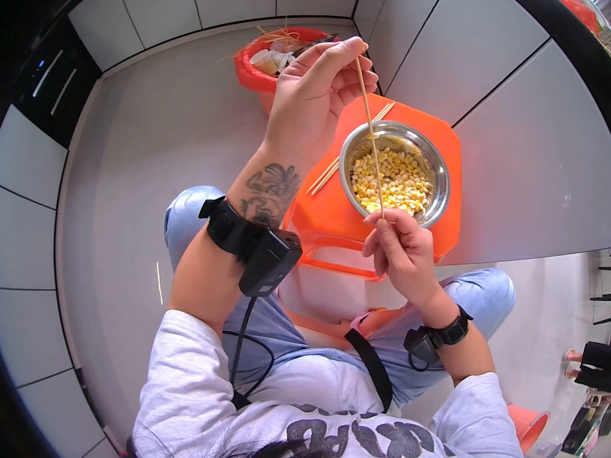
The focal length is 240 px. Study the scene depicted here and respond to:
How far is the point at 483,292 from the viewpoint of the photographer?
0.31 metres

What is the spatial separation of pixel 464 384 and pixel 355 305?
0.55 metres

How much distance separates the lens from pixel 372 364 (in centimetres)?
37.6

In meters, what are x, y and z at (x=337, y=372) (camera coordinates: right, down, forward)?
(0.047, 0.241, 0.339)

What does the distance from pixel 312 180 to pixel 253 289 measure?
204 mm

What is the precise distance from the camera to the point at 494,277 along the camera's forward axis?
311 millimetres

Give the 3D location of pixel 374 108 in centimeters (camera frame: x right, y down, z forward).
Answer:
(12.0, -22.3, 37.6)

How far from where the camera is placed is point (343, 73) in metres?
0.18

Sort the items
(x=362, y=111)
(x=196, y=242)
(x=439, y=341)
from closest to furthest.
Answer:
1. (x=196, y=242)
2. (x=439, y=341)
3. (x=362, y=111)

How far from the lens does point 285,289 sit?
2.514 ft

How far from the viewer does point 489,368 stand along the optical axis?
0.777 feet

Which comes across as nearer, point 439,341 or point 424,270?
point 424,270

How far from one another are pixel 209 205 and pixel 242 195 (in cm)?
3.6

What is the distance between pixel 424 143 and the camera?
0.31m

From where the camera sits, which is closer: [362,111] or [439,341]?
[439,341]

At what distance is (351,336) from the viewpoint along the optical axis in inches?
19.81

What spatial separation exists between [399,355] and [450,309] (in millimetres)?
178

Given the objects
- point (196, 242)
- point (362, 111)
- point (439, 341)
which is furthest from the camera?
point (362, 111)

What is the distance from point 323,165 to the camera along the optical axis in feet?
1.20

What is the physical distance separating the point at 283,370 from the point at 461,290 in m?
0.34

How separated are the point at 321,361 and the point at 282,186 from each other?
1.044 feet

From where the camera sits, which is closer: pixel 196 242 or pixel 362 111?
pixel 196 242

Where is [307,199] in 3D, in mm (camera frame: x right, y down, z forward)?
(3, -44, 349)
